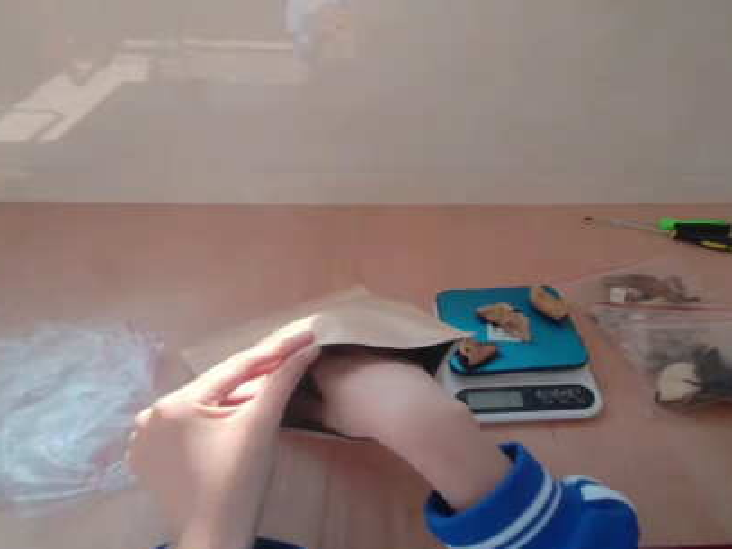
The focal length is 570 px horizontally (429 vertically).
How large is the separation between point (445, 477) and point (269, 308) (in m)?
0.36

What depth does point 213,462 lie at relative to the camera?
0.944 ft

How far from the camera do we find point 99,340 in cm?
57.6

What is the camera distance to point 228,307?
0.61 meters

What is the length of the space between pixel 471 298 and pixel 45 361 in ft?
1.25

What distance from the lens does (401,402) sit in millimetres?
312

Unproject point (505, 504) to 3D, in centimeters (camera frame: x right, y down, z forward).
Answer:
(6.7, 14.1, 28.1)

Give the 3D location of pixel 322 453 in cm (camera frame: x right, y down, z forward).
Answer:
(-3.0, 18.5, 49.0)

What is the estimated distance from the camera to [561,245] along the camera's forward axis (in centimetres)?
68.1

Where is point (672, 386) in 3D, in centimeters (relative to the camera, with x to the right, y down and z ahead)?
(26.9, 13.1, 49.2)

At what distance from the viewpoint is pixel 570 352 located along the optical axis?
0.52 m

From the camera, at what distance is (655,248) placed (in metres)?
0.67

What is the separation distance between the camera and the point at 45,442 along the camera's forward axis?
1.611 feet

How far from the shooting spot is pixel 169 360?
0.56 meters
